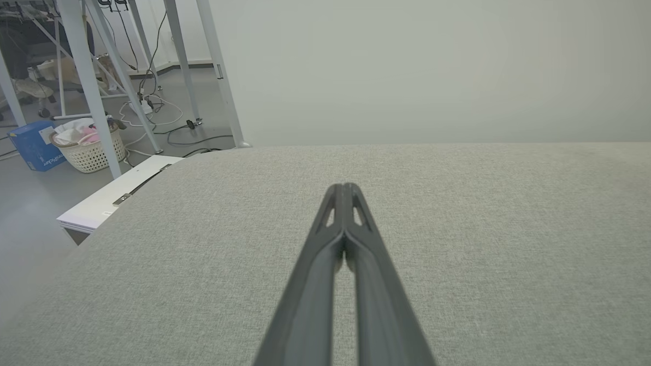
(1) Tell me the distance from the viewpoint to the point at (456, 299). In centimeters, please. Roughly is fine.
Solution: Approximately 22 cm.
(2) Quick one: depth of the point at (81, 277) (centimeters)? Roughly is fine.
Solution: About 28 cm from the camera.
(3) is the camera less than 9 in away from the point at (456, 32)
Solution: no
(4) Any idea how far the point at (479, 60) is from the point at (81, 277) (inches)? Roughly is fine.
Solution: Around 29 in.
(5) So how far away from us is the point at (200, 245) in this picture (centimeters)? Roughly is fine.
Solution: It's about 29 cm away.
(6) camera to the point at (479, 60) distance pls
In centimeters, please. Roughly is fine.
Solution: The camera is 55 cm from the point at (479, 60).
